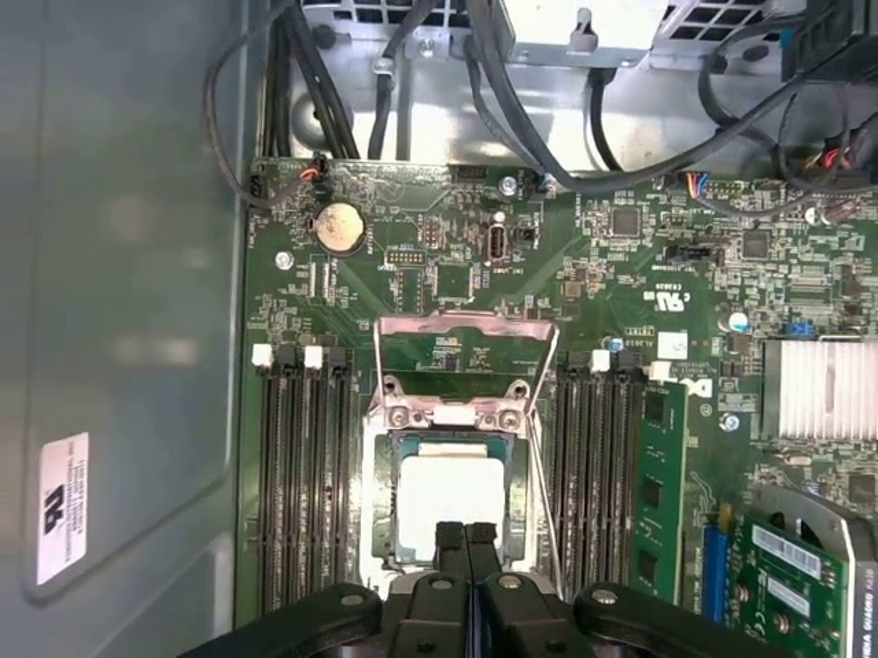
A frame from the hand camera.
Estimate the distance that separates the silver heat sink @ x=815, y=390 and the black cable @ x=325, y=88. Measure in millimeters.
247 mm

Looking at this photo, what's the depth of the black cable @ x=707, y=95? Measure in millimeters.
224 mm

